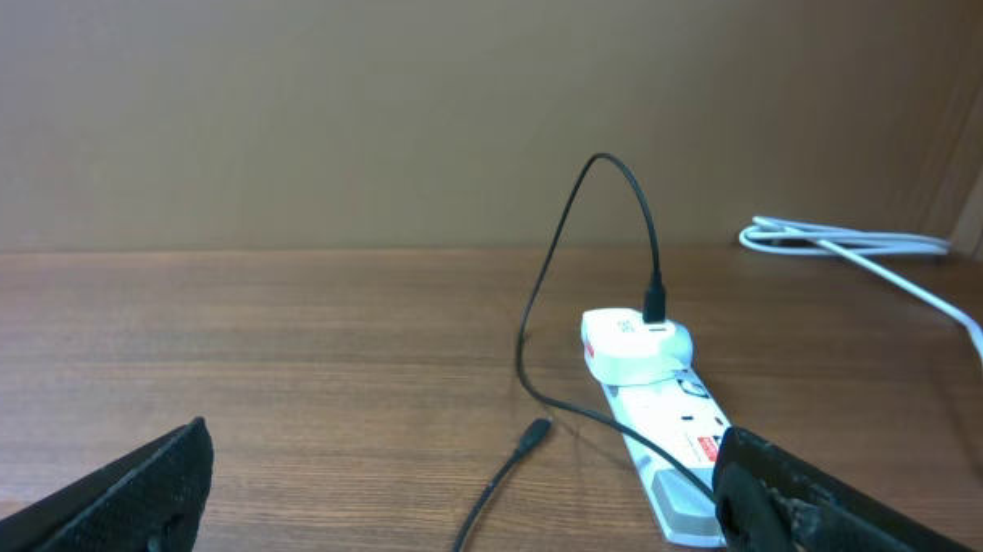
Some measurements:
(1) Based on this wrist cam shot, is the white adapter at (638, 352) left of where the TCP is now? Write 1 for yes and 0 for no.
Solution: 0
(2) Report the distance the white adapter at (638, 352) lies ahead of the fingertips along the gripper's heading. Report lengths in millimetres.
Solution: 214 millimetres
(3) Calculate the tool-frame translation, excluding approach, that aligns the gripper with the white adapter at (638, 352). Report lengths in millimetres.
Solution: right 113 millimetres / down 125 millimetres
